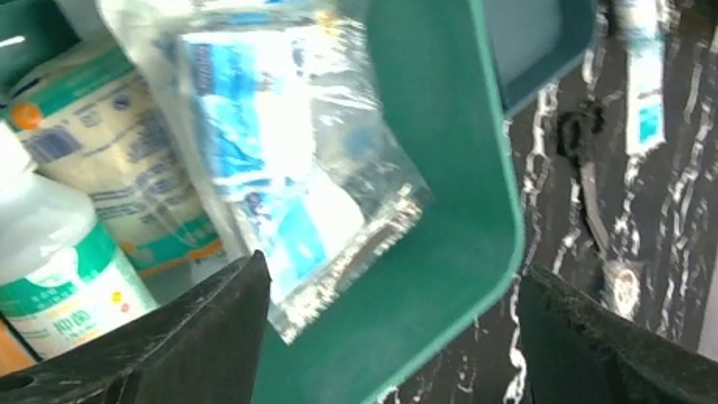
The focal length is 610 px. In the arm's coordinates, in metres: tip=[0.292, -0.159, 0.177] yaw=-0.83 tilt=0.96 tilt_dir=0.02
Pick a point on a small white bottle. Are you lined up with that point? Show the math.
Small white bottle: at (36, 247)
Where the gripper would land if it went straight down: (227, 210)
Offset right in the image ≈ -0.051 m
Offset up in the image ≈ -0.010 m
Image right, in the arm's axes = (cos(yaw), sin(yaw)) = (cos(-0.83), sin(-0.83)) = (0.675, -0.738)
Image up, in the arm's axes = (-sin(yaw), cos(yaw)) = (0.738, 0.675)
Move = offset right × image right + offset up × image up = -0.051 × (0.675, -0.738) + (-0.010) × (0.738, 0.675) = (-0.042, 0.031) m
New position = tip + move = (0.292, -0.159) + (-0.042, 0.031) = (0.250, -0.128) m
Length of the move = √((-0.042)² + 0.031²) = 0.052 m
Lined up (within 0.02 m)? 0.052 ≥ 0.02, so no
